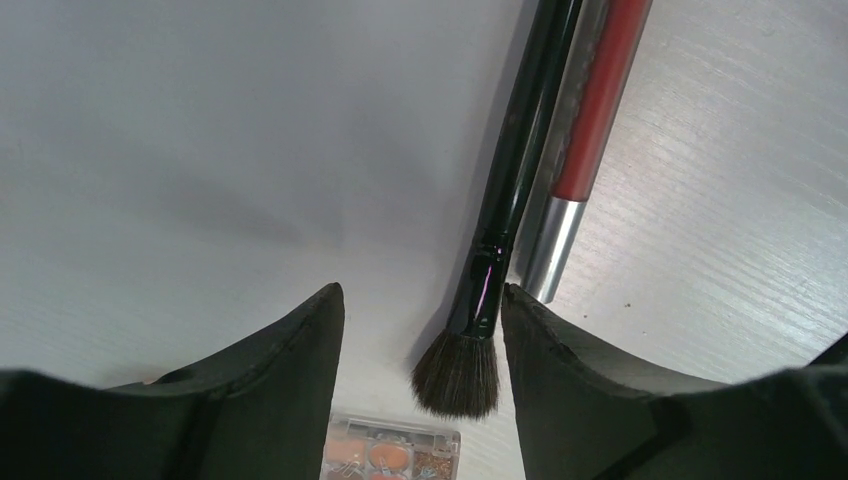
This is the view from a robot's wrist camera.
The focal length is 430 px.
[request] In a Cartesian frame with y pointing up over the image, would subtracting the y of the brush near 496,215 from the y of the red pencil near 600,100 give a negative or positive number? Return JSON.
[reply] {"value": "positive"}
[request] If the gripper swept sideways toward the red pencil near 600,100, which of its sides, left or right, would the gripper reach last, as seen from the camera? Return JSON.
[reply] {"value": "right"}
